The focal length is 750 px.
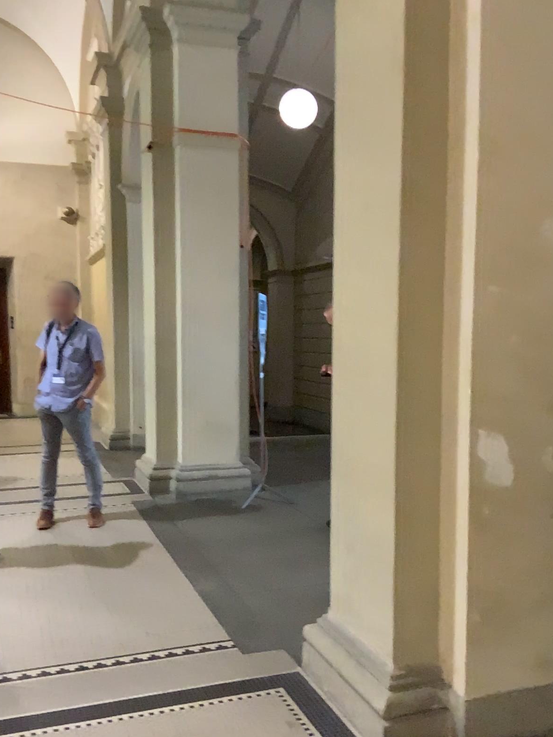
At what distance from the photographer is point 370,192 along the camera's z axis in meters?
2.78

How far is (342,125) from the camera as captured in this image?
2.81 metres

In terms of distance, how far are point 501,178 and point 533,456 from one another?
38.1 inches

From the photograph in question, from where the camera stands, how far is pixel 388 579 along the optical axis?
2745 millimetres

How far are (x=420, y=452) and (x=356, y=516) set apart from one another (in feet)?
1.31

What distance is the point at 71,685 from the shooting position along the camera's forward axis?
121 inches

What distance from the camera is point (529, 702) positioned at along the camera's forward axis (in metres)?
2.70

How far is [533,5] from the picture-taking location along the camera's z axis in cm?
255

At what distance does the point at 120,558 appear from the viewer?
4.72m

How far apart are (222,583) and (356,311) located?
7.09ft

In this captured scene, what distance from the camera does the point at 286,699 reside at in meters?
2.99

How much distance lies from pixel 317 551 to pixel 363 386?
2325mm

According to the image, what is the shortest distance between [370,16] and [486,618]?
85.7 inches

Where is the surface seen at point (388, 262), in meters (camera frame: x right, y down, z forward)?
(0.41, -0.39, 2.76)

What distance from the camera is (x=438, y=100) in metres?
2.62

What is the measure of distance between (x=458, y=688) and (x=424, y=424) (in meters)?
0.93

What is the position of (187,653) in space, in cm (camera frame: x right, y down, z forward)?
(-41, 131, 341)

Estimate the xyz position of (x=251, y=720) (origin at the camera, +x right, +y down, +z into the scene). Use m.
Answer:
(-0.10, 1.34, 2.81)
